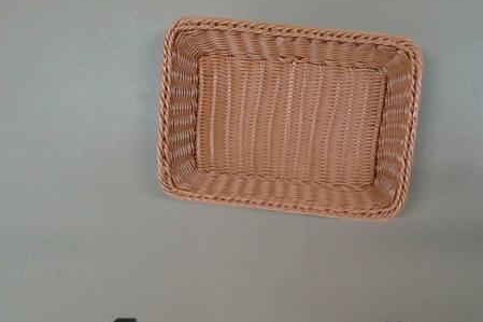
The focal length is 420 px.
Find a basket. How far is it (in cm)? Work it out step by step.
Pixel: (285, 117)
Endpoints: (160, 105), (415, 131)
Apparent size = √((415 − 160)² + (131 − 105)²) = 256 px
Real size ≈ 34.5 cm
Distance from the camera = focal length × real size / apparent size = 420 × 34.5 / 256 = 56.6 cm
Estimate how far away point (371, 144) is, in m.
0.62
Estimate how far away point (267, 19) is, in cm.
60.1
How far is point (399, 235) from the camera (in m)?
0.64
